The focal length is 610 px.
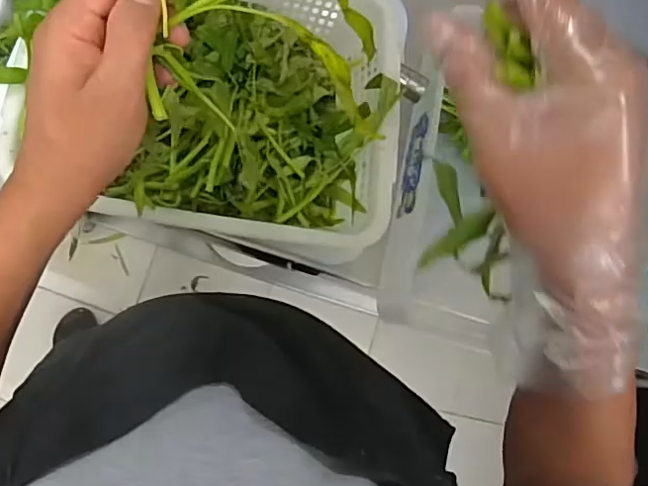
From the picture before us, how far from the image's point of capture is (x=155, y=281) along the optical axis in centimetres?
140.9

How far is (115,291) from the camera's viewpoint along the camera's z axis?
137.5cm

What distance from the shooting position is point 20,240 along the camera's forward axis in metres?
0.299

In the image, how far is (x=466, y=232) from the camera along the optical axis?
35.6cm

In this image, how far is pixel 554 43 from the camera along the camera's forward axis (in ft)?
0.717
